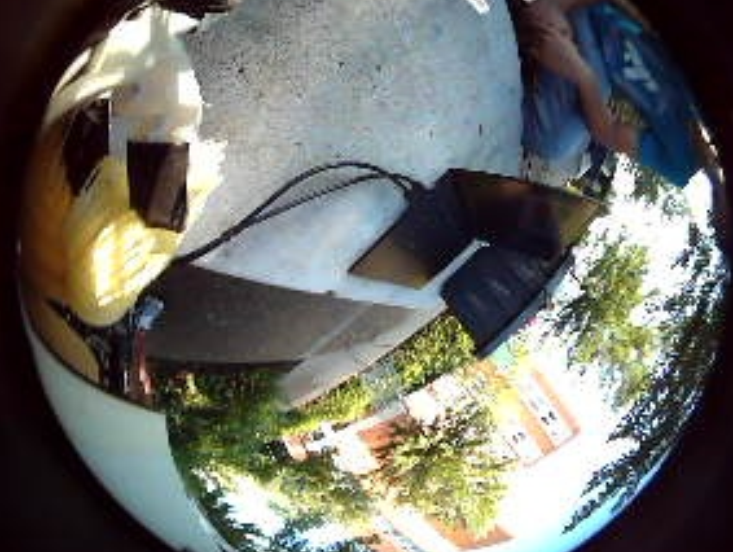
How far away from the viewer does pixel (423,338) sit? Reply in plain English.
It's 4.270m away.
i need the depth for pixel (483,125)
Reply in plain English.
0.229m, roughly.
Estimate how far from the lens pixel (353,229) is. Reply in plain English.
It's about 0.281m away.
